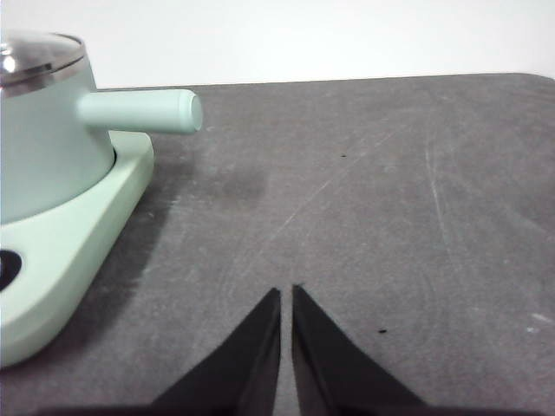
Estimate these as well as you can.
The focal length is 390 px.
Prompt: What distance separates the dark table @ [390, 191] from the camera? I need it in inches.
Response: Depth: 15.2 in.

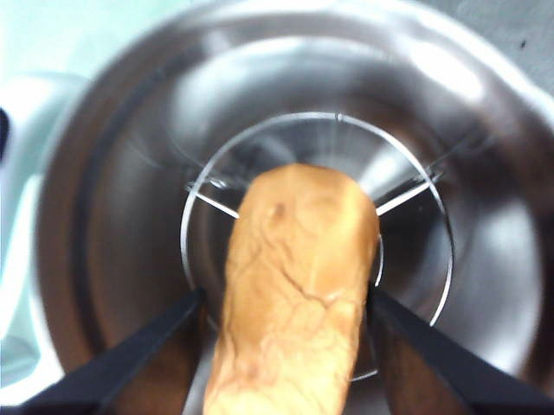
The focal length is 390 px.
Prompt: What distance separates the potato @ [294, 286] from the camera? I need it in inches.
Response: Depth: 4.2 in.

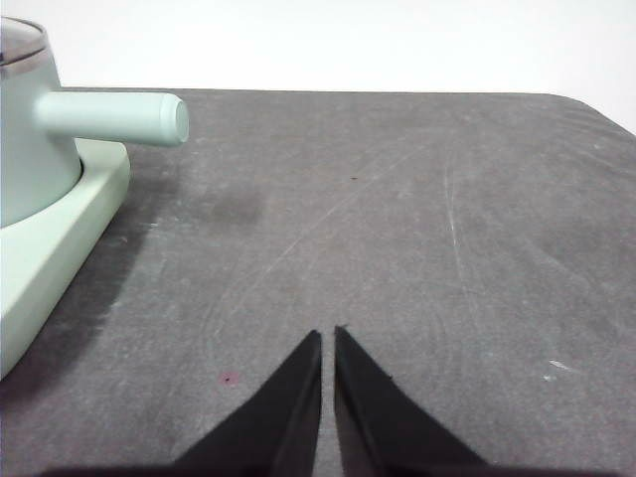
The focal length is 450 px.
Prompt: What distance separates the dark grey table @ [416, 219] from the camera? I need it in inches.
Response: Depth: 15.5 in.

